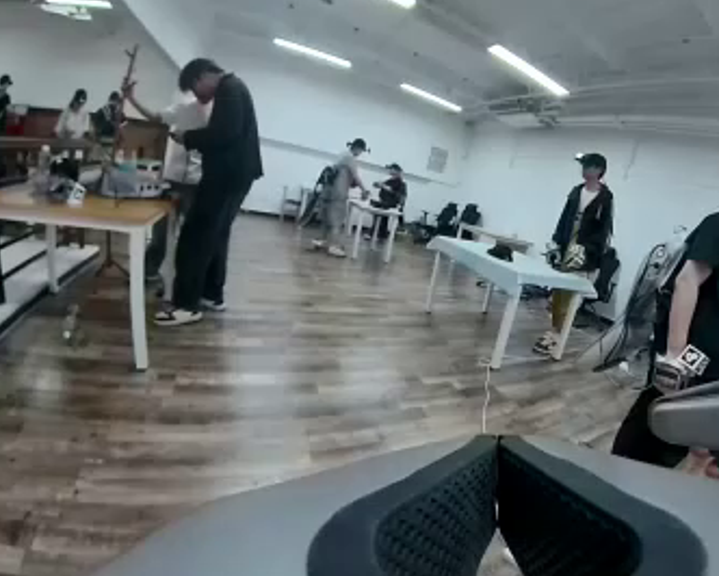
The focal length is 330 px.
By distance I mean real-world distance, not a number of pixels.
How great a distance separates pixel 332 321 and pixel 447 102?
16.130 ft

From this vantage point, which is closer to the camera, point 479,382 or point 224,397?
point 224,397

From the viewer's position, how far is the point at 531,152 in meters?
5.108

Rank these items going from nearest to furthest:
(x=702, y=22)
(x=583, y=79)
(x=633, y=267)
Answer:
(x=702, y=22) → (x=633, y=267) → (x=583, y=79)

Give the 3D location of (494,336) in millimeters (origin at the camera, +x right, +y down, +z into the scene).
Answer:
(1201, 463, 2802)

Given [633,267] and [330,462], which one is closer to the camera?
[330,462]

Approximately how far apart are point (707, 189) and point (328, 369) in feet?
14.471

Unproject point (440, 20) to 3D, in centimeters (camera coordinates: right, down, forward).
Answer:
(78.1, -355.9, 356.4)

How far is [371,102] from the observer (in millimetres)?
6360

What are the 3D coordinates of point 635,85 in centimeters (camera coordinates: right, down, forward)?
(291.9, -241.1, 242.5)

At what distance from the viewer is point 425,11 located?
3.493 metres

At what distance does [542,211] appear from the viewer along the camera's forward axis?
15.667ft

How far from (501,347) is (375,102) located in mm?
6024

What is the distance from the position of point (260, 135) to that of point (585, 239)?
6.020m

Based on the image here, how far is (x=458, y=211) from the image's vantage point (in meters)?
6.752

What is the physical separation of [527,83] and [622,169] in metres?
2.168

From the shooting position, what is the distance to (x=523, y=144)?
5319 millimetres

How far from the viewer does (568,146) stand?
4322 millimetres

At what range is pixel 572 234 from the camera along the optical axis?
2.335m

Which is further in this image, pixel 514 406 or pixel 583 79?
pixel 583 79

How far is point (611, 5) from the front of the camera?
2082 millimetres

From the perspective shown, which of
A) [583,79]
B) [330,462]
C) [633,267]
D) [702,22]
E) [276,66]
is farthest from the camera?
[276,66]

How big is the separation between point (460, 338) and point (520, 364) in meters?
0.563
